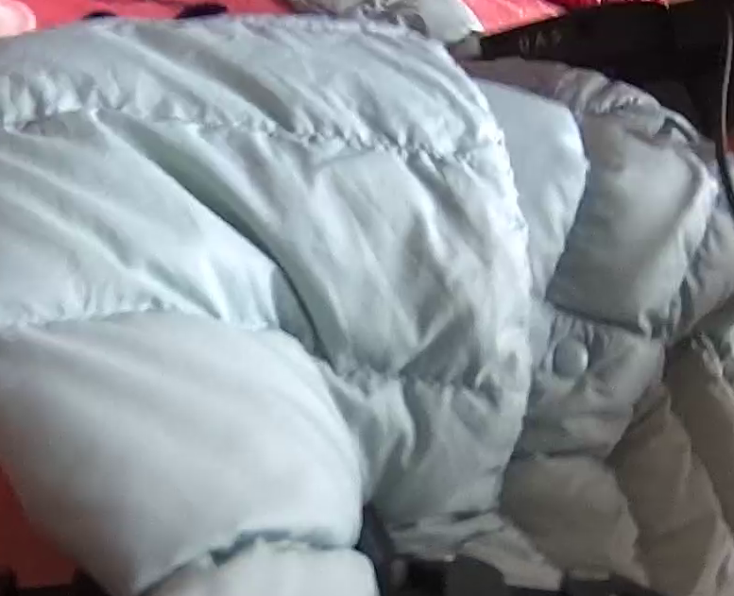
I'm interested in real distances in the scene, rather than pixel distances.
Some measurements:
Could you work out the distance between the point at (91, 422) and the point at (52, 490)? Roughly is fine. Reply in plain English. Approximately 0.01 m.
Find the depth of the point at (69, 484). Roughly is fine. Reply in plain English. The depth is 0.08 m.
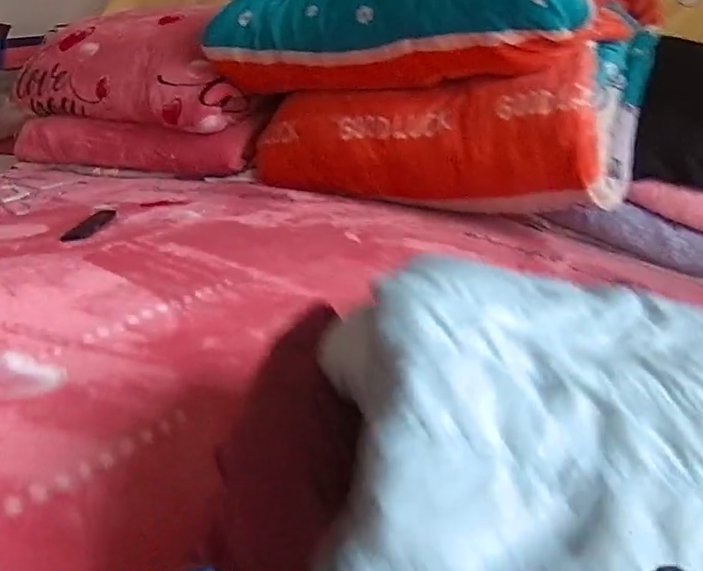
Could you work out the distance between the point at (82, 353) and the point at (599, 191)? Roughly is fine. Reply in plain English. Approximately 0.70 m.
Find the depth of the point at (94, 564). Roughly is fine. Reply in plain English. The depth is 0.29 m.
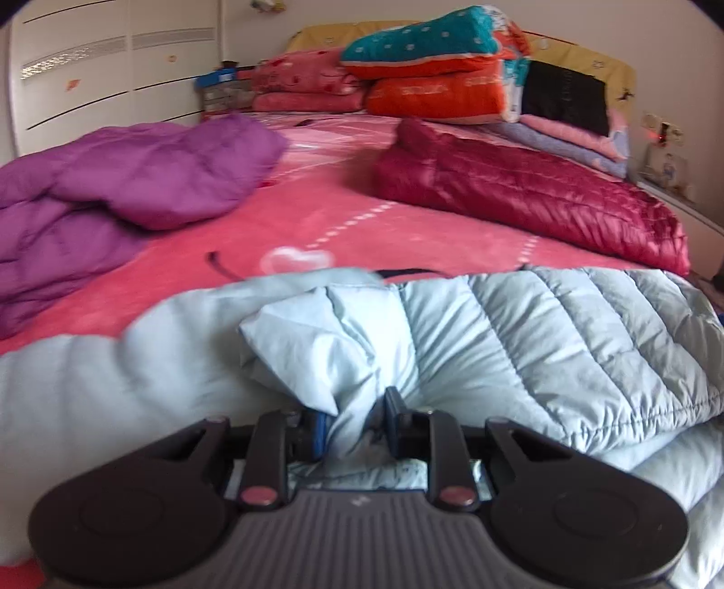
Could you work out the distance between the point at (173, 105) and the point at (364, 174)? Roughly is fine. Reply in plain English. Approximately 2.34 m.
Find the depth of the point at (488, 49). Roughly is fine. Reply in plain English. The depth is 0.77 m.
